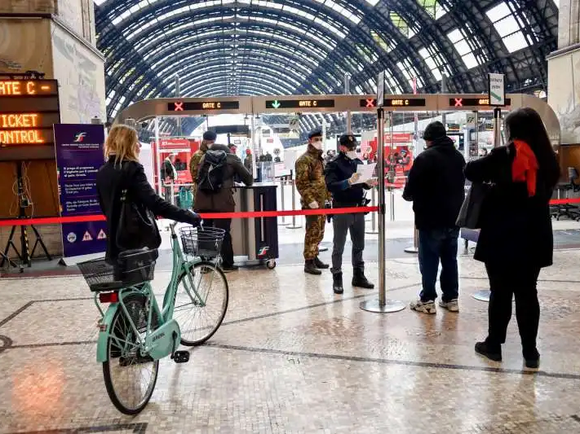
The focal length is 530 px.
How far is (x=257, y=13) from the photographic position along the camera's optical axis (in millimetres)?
37384

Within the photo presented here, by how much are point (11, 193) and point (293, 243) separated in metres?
4.42

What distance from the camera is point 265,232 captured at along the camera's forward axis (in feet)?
22.9

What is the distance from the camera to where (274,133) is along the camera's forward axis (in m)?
12.3

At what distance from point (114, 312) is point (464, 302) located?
3391 mm

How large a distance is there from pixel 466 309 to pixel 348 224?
1428 mm

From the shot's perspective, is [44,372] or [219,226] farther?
[219,226]

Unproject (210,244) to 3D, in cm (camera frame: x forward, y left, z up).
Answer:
(368, 55, -19)

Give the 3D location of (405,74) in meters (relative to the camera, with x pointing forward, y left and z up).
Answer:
(35.07, -7.60, 9.37)

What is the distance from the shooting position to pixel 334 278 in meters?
5.51

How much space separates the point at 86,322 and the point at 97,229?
3.17 m

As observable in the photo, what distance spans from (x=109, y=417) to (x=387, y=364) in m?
1.73

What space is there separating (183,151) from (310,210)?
9.00 meters

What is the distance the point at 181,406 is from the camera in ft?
9.75

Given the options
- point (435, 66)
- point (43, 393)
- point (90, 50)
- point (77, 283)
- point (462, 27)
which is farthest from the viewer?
point (435, 66)

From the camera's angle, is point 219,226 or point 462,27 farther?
point 462,27

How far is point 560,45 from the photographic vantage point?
43.5 ft

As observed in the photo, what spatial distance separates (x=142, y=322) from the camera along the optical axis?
309cm

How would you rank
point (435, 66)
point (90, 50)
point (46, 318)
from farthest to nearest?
point (435, 66), point (90, 50), point (46, 318)

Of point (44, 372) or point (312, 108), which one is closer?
point (44, 372)

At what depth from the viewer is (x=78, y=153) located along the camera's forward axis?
7.45m

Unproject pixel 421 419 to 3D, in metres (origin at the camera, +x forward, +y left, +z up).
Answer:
(2.75, -0.68, -1.05)

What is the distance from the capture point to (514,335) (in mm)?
4017
